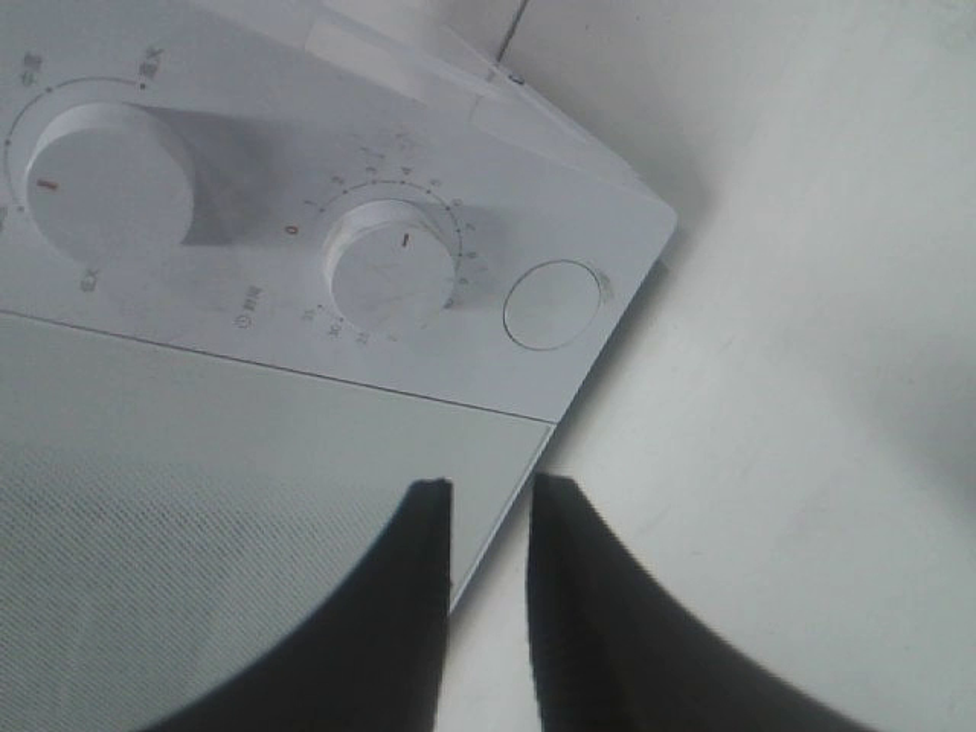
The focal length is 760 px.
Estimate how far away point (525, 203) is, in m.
0.235
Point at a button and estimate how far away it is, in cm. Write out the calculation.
Location: (552, 302)
Opposite edges: (515, 340), (588, 267)
Span in the image = sqrt((588 - 515)^2 + (340 - 267)^2) = 103 px
Real span ≈ 3.5 cm
Distance = focal length * real span / span in the image = 760 * 3.5 / 103 = 25.8 cm
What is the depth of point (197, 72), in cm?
18.8
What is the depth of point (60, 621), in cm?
26.5
